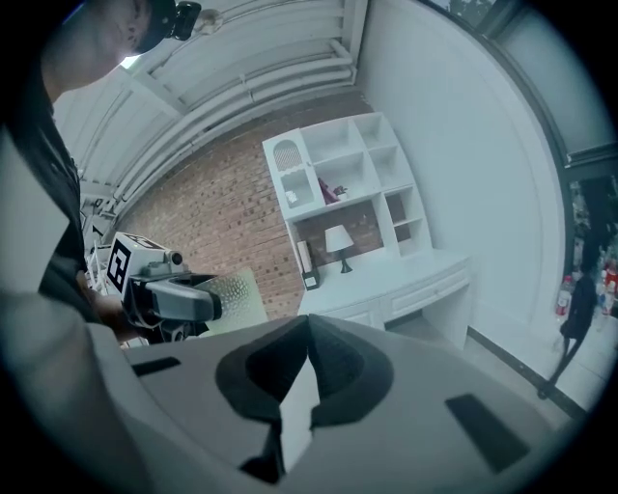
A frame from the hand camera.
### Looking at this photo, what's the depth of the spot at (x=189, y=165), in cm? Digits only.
136

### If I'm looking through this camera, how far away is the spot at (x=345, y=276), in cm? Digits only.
101

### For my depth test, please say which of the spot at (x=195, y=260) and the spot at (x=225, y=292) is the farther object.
spot at (x=195, y=260)

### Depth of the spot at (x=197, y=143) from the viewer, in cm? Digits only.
124

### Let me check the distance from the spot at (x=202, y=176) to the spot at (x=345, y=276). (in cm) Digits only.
182

